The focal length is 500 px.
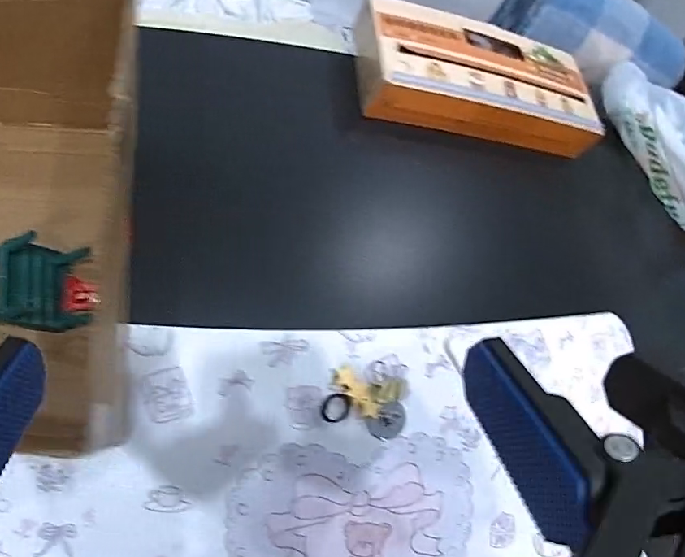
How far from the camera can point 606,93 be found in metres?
0.747

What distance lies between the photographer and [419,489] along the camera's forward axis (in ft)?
1.421

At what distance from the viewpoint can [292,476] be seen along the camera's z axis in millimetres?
398

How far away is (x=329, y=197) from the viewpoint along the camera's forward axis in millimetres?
491

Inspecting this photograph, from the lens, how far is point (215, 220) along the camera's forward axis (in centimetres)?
44.1

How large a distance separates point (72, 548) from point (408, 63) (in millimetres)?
561

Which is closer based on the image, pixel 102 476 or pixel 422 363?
pixel 102 476

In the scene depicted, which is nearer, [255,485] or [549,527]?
[549,527]

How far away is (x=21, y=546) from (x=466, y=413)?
1.356ft

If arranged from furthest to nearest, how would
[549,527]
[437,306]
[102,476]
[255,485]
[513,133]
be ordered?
1. [513,133]
2. [437,306]
3. [255,485]
4. [102,476]
5. [549,527]

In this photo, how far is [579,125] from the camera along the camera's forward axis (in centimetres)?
58.2

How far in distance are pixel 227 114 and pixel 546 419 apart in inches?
18.27

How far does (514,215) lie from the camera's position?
1.888 feet

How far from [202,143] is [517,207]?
375 millimetres

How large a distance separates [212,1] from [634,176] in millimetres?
866

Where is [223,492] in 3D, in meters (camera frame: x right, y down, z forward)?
(-0.089, 0.177, 0.373)

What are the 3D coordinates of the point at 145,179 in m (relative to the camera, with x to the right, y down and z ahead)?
(-0.180, -0.089, 0.428)

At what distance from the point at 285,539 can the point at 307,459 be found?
0.073m

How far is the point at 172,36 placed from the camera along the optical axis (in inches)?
19.20

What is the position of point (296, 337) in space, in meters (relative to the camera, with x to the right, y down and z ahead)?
(-0.039, 0.051, 0.435)

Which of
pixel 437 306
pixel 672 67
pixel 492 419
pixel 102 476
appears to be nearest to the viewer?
pixel 492 419

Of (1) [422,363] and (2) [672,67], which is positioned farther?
(2) [672,67]

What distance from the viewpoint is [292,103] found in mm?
512
